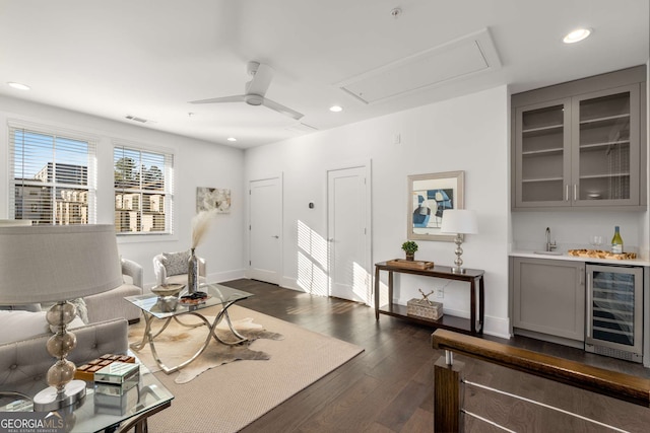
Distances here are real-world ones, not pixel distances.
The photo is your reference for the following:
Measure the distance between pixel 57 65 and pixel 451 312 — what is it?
16.6ft

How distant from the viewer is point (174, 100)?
3.78m

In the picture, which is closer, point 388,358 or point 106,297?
point 388,358

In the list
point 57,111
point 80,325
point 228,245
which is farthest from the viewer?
point 228,245

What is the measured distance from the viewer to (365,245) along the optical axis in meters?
4.52

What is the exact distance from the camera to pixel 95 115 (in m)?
4.34

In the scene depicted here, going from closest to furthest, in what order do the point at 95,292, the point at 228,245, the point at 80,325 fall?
1. the point at 95,292
2. the point at 80,325
3. the point at 228,245

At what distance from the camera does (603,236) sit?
327 cm

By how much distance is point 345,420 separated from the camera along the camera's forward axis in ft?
6.42

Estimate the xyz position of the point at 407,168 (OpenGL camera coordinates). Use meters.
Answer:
(1.14, 0.66, -4.09)

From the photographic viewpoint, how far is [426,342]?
316cm

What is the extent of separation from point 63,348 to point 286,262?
4464mm

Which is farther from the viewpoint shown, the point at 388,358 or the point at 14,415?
the point at 388,358

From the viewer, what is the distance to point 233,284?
19.1 ft

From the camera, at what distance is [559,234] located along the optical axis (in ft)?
11.5

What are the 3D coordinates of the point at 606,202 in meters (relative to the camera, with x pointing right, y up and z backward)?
(2.91, 0.15, -3.06)

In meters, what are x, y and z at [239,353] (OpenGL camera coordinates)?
(-0.83, -1.32, -2.85)

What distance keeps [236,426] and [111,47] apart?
3195 mm

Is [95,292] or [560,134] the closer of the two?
[95,292]

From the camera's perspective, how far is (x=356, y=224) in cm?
464

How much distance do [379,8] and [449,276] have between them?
2.63 metres

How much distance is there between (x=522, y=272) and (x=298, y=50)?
327 centimetres

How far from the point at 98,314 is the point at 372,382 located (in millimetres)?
3073
